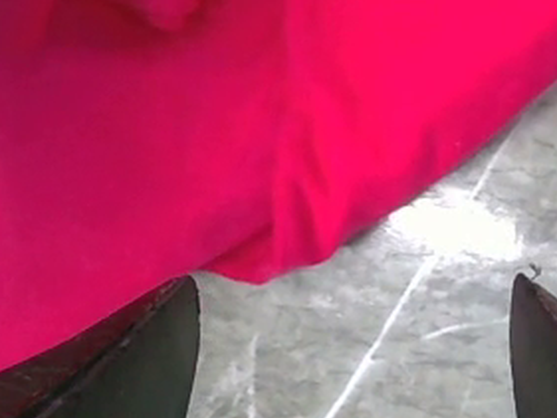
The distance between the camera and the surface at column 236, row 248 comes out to 26.4 cm.
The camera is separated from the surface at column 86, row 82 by 26.3 cm.
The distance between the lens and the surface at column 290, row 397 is 28.1 cm.
